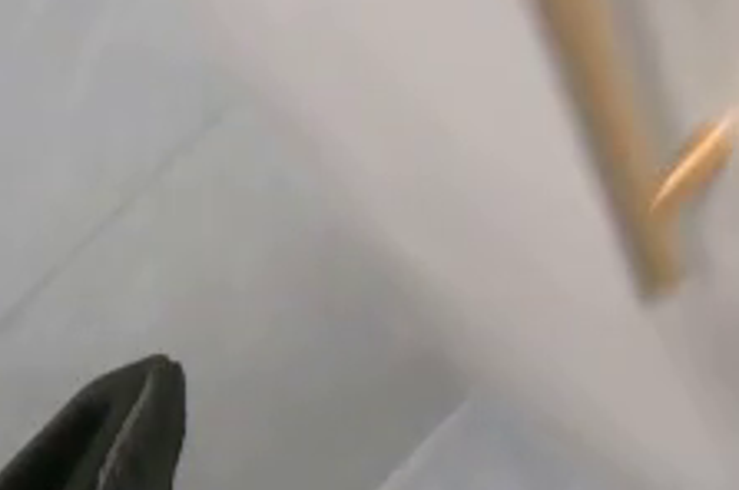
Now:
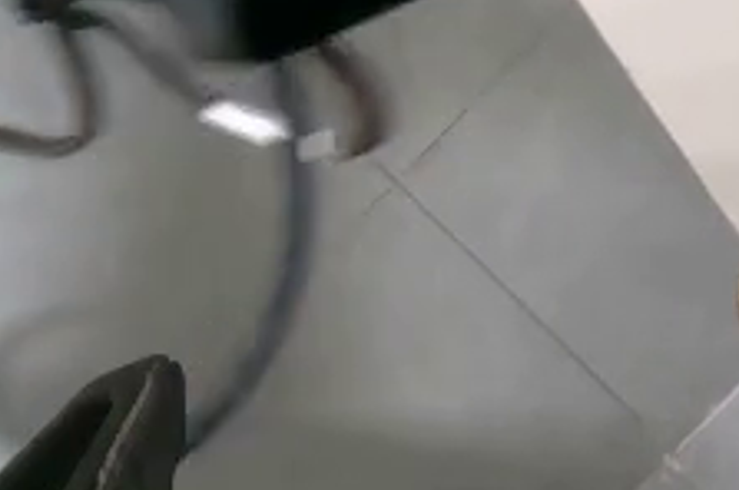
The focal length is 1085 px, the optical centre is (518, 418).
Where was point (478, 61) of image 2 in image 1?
[58, 237]
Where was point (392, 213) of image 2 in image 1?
out of view
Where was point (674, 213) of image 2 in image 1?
[283, 367]
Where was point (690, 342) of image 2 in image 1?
[308, 483]
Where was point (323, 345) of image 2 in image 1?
out of view
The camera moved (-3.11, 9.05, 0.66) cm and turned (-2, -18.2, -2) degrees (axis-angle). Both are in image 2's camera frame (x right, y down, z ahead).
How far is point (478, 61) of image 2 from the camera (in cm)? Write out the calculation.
Match in image 1: (58, 237)
Lens distortion: small
With the camera's turn undone = (58, 237) rotated by (2, 18.2, 2) degrees = (432, 204)
Parallax in y = 204 − 61 = 143 px
Pixels from centre = 204 − 418 = -214 px
Depth = (focal length × move down − pixels from centre × move ahead) / parallax = (1085 × 9.05 − (-214) × 0.66) / 143 = (9819.25 − (-141.24)) / 143 = 9960.49 / 143 = 69.7 cm
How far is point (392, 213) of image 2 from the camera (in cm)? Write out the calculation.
Match in image 1: out of view, so can't triangulate
Estimated depth ≈ 74.7 cm
